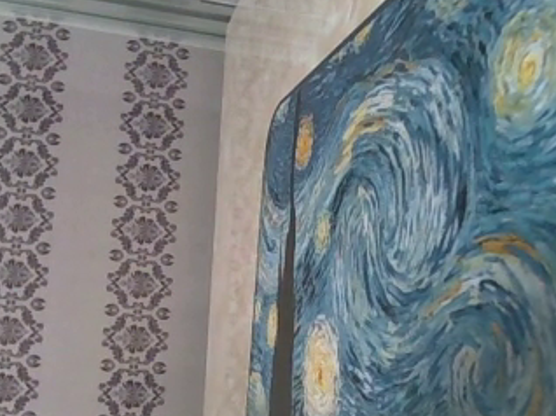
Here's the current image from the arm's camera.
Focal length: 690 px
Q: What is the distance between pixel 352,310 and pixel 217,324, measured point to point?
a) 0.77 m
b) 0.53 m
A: b
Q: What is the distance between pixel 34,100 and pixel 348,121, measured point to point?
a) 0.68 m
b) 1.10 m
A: a
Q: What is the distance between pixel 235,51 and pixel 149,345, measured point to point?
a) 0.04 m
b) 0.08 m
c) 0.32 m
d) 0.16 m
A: c
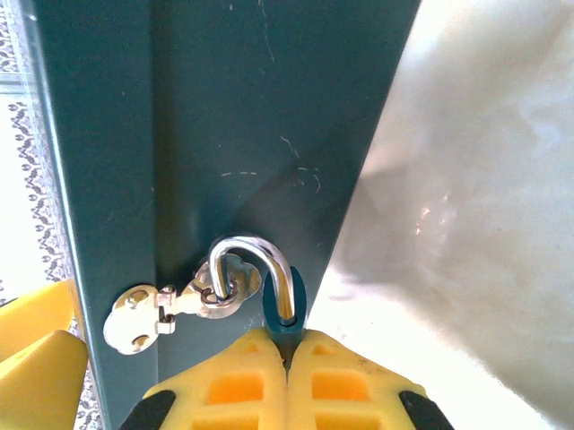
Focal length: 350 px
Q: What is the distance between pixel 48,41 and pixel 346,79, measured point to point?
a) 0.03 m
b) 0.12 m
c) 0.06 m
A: c
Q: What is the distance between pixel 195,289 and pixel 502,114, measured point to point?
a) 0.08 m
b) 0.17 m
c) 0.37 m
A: a
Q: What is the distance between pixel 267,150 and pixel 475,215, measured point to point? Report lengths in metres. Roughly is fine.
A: 0.05 m
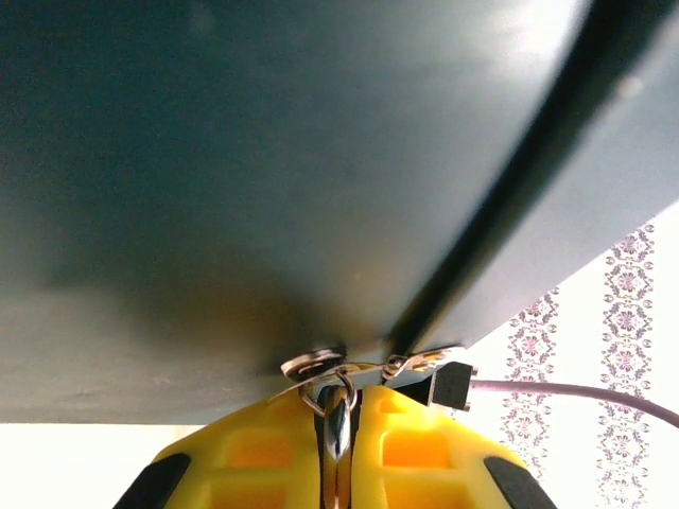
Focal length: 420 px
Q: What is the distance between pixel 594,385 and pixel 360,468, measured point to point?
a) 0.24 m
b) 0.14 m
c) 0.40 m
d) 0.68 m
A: d
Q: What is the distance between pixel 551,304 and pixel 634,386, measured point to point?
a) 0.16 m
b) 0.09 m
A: a
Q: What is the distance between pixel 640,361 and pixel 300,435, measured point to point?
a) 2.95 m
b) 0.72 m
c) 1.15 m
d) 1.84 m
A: b
